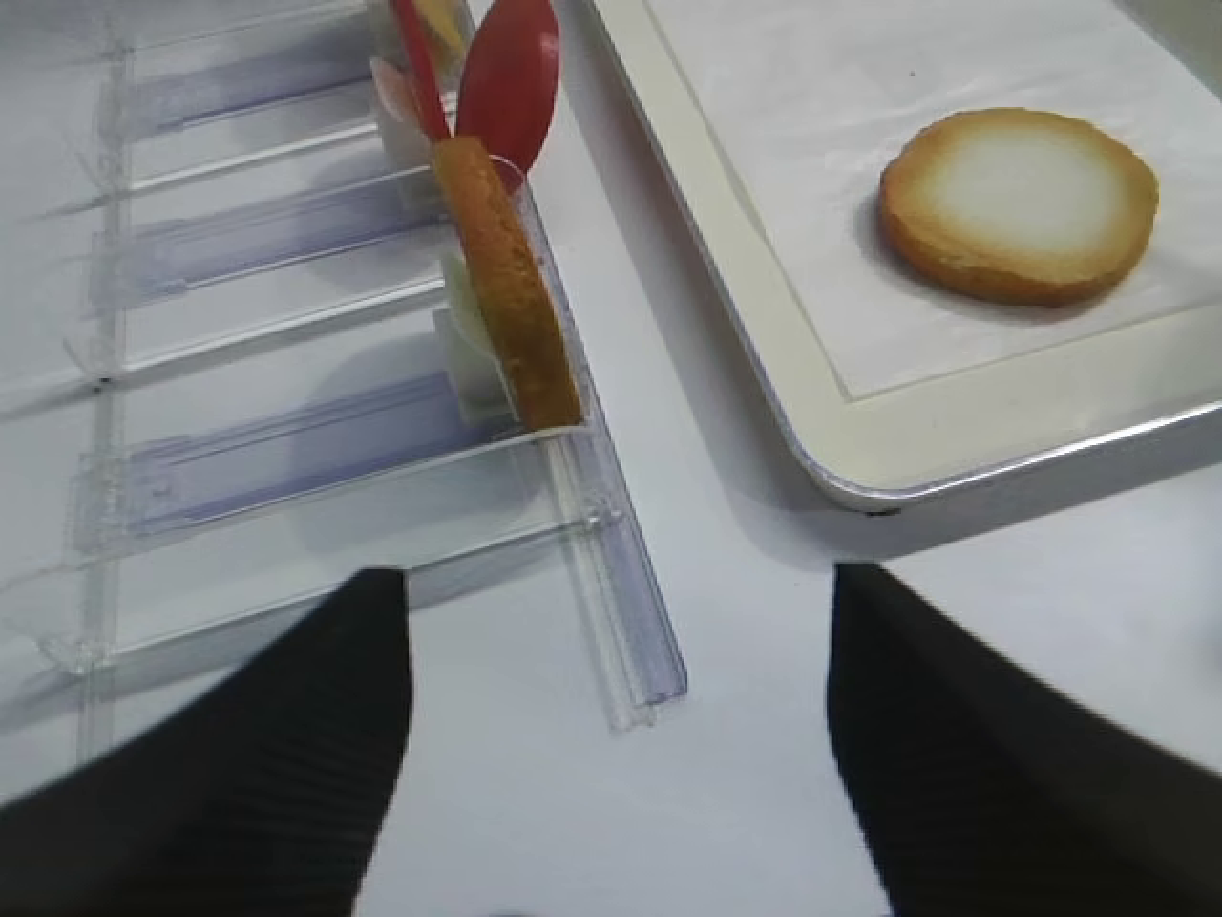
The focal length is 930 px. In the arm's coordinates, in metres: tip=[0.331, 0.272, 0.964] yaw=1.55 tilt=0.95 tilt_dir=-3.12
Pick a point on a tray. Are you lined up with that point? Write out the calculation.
Tray: at (764, 287)
Going straight down, the gripper lands at: (647, 861)
Offset right in the picture ≈ 0.054 m
Offset up in the picture ≈ 0.206 m
Picture right, in the arm's axes = (cos(yaw), sin(yaw)) = (cos(1.55), sin(1.55)) = (0.021, 1.000)
Picture up, in the arm's axes = (-sin(yaw), cos(yaw)) = (-1.000, 0.021)
Move = offset right * picture right + offset up * picture up = 0.054 * (0.021, 1.000) + 0.206 * (-1.000, 0.021) = (-0.205, 0.058) m
New position = tip + move = (0.331, 0.272) + (-0.205, 0.058) = (0.126, 0.330) m
Distance to move = sqrt((-0.205)^2 + 0.058^2) = 0.213 m
Lined up (within 0.02 m)? 0.213 >= 0.02, so no
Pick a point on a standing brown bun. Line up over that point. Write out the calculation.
Standing brown bun: at (516, 287)
Going straight down, the gripper lands at: (647, 861)
Offset right in the picture ≈ -0.031 m
Offset up in the picture ≈ 0.133 m
Picture right, in the arm's axes = (cos(yaw), sin(yaw)) = (cos(1.55), sin(1.55)) = (0.021, 1.000)
Picture up, in the arm's axes = (-sin(yaw), cos(yaw)) = (-1.000, 0.021)
Move = offset right * picture right + offset up * picture up = -0.031 * (0.021, 1.000) + 0.133 * (-1.000, 0.021) = (-0.134, -0.028) m
New position = tip + move = (0.331, 0.272) + (-0.134, -0.028) = (0.197, 0.244) m
Distance to move = sqrt((-0.134)^2 + (-0.028)^2) = 0.137 m
Lined up before moving (within 0.02 m)? 0.137 >= 0.02, so no
